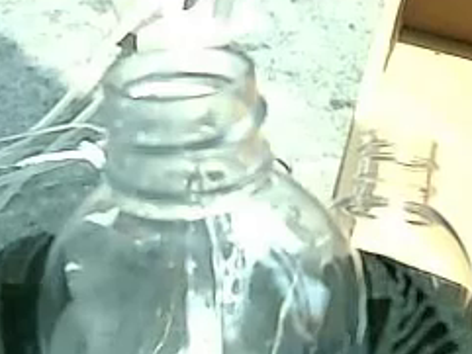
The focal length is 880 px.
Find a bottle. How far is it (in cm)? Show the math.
Position in the image: (200, 309)
Opposite edges: (40, 307), (363, 307)
Apparent size = 363 - 40 = 323 px
Actual size ≈ 4.1 cm
Distance = focal length * actual size / apparent size = 880 * 4.1 / 323 = 11.2 cm
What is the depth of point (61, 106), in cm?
30.4
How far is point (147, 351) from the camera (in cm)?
10.9
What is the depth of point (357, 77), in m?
0.333
